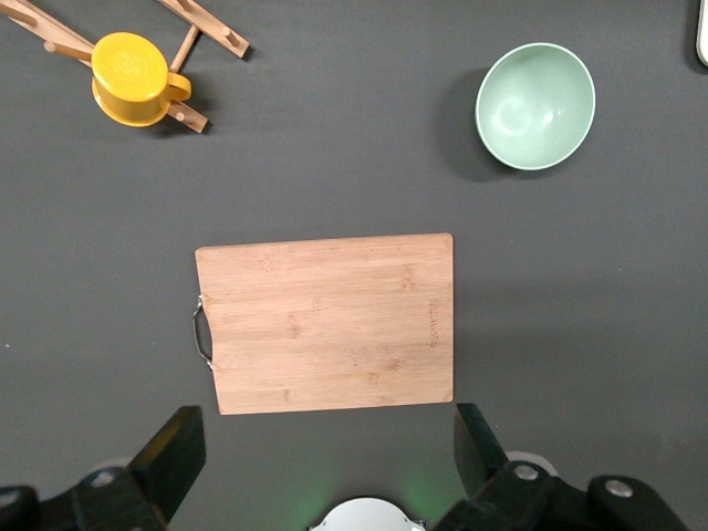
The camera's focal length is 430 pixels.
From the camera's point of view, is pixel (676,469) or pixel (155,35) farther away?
pixel (676,469)
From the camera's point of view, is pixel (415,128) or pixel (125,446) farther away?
pixel (125,446)
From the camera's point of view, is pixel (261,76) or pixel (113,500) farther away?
pixel (261,76)
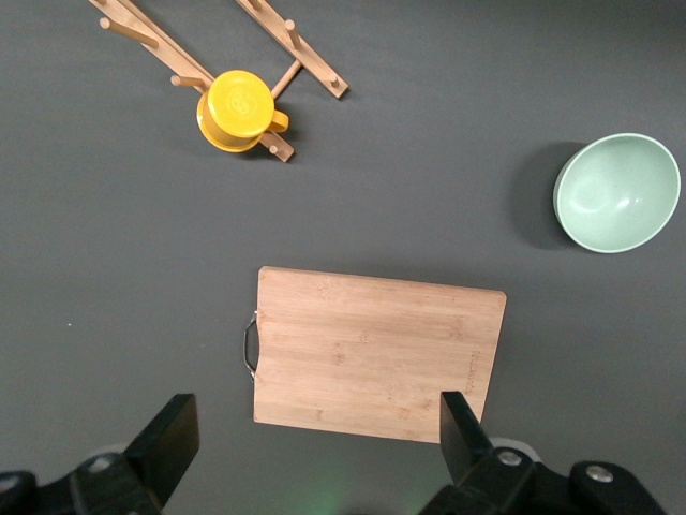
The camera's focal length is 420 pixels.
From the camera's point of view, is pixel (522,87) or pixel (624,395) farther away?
pixel (624,395)
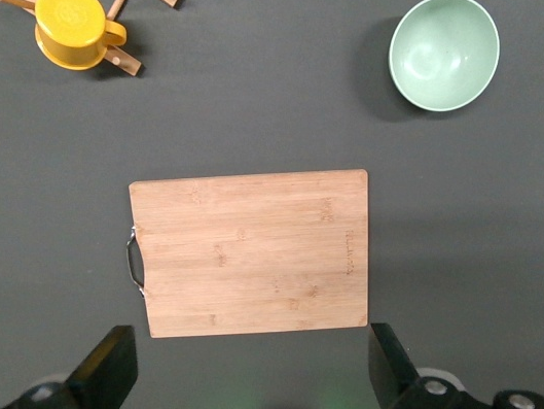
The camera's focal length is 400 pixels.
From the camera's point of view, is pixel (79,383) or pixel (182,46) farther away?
pixel (182,46)
